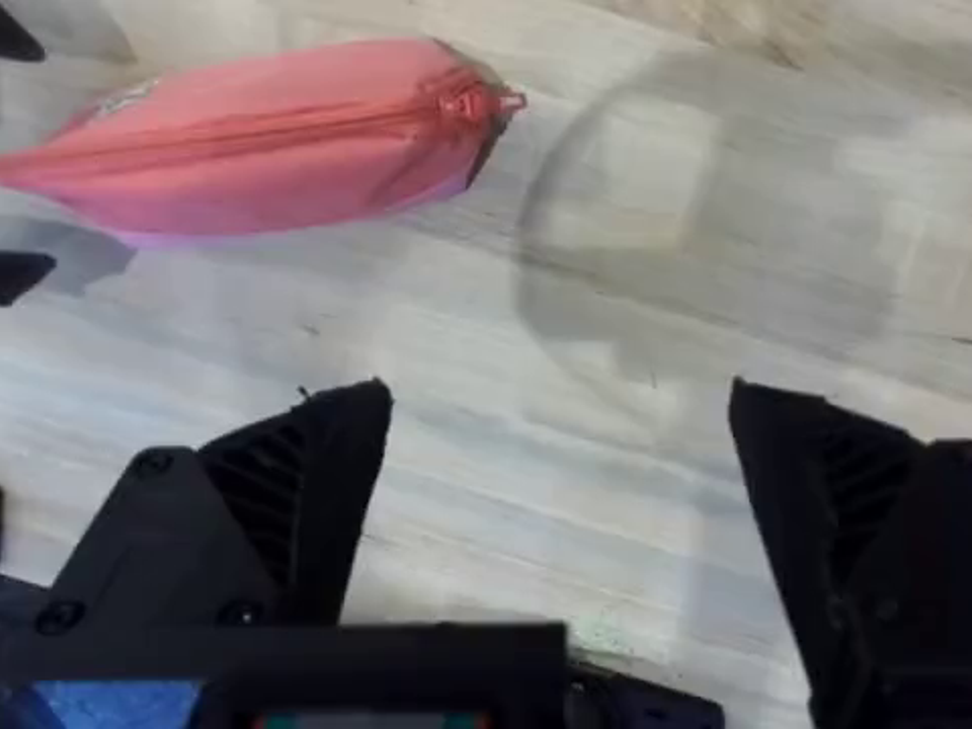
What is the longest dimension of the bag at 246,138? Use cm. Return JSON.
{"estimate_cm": 24}
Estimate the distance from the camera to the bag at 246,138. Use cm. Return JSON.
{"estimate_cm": 32}
